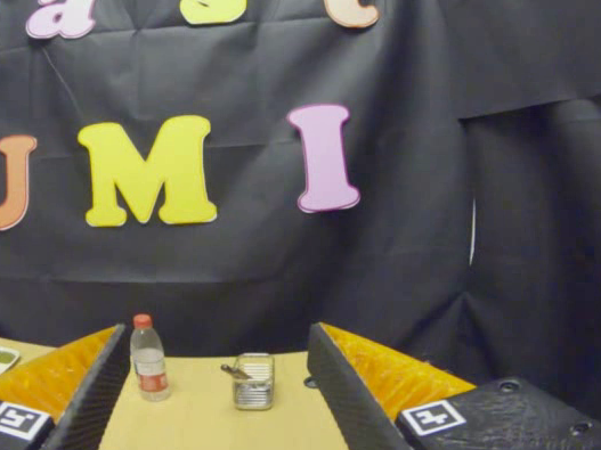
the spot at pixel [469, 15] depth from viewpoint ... 77.2 centimetres
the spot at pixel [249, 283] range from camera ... 94.5 centimetres
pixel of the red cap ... [143, 322]
